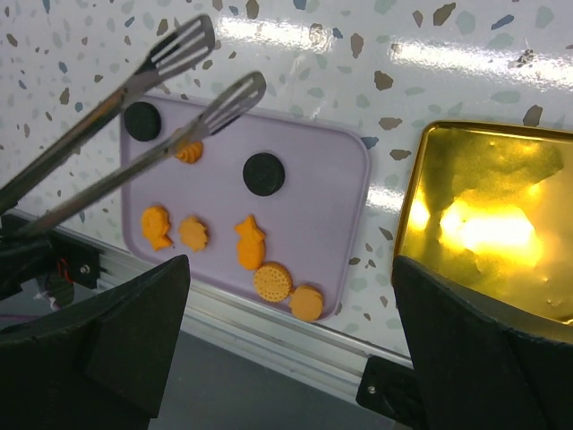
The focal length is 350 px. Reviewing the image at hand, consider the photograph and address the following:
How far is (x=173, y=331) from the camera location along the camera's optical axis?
0.128 m

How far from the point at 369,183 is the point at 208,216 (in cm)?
19.9

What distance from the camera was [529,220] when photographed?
0.310 metres

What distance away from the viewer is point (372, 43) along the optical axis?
0.315 meters

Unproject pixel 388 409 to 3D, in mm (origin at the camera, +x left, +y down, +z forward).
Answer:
(-111, 222, 410)

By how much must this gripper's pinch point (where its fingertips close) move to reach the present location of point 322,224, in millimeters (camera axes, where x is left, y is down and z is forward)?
(-33, -14, 230)

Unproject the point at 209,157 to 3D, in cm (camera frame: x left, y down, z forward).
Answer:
(9.8, -7.3, 40.7)

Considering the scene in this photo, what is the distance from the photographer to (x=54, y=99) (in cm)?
47.1

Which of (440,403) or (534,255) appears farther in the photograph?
(534,255)

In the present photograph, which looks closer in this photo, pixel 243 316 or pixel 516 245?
pixel 516 245

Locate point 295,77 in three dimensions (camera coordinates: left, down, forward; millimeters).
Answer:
(-1, -142, 349)

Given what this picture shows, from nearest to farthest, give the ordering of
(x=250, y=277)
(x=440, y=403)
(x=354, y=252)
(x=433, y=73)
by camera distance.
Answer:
(x=440, y=403) → (x=433, y=73) → (x=354, y=252) → (x=250, y=277)

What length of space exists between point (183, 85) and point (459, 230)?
33.1 centimetres

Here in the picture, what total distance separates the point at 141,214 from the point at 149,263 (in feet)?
0.227

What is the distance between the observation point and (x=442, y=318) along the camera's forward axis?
10.0 cm

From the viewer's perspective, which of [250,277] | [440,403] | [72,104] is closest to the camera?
[440,403]

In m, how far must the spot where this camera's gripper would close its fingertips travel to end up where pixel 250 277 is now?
0.293

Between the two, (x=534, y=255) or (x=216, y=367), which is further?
(x=216, y=367)

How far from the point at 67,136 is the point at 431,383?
258mm

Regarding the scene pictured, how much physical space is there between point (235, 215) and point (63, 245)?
0.311m

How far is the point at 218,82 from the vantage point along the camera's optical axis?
0.379 m

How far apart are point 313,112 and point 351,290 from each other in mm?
196

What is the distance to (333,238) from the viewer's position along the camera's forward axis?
380mm

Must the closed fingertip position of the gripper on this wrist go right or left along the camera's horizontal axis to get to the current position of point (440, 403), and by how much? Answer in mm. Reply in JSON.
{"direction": "right", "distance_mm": 44}

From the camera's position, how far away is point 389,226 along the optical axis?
0.358 m

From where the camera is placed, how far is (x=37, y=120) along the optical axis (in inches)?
19.42

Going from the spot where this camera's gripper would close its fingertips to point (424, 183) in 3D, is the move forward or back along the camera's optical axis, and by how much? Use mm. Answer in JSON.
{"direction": "forward", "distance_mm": 181}
